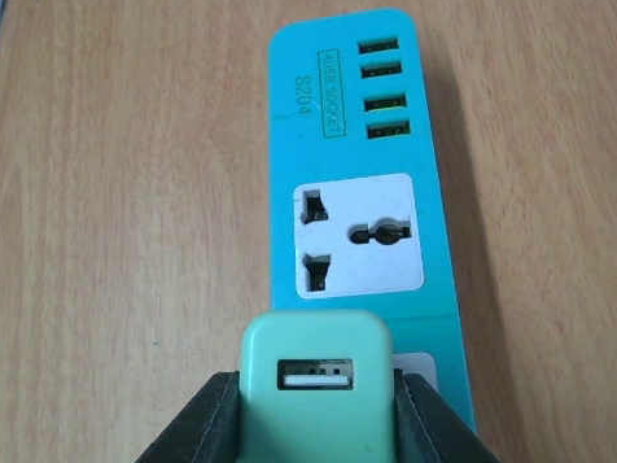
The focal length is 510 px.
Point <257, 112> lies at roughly 20 centimeters from the camera.
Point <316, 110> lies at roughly 16 centimeters from the camera.
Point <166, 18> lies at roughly 22 centimeters from the camera.
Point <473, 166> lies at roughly 17 centimeters from the camera.
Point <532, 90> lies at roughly 18 centimeters from the camera.
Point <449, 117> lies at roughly 18 centimeters from the camera.
